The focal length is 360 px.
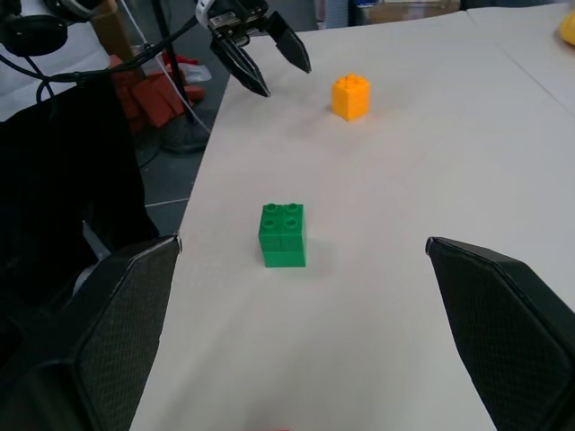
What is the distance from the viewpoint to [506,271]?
7.0 cm

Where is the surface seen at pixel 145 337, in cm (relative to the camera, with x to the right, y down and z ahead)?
(-3.0, 2.6, 7.6)

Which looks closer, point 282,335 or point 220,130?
point 282,335

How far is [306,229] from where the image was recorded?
0.288 m

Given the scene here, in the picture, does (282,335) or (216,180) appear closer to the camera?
(282,335)

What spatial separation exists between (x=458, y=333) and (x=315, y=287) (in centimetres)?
16.6

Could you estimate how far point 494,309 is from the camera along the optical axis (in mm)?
71

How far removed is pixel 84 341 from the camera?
0.181ft

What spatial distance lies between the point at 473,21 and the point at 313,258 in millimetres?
560

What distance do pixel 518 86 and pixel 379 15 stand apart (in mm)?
636

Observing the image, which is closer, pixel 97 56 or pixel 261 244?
pixel 261 244

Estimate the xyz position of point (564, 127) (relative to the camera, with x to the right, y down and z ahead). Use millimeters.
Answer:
(278, -86, 346)

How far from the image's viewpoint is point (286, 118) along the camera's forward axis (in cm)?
42.3

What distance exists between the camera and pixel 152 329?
0.264 feet

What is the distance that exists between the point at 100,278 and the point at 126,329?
11 millimetres

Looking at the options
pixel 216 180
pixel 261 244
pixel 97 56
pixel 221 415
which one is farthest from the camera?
pixel 97 56

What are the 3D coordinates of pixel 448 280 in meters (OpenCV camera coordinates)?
(0.042, 0.017, 0.090)

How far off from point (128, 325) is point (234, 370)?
160 mm

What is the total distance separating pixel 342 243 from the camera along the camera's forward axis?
10.76 inches

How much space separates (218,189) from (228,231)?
6.0 cm

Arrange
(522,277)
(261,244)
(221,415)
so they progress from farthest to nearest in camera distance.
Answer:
(261,244) → (221,415) → (522,277)

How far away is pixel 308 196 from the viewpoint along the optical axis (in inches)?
12.48

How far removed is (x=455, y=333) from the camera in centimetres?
8.6
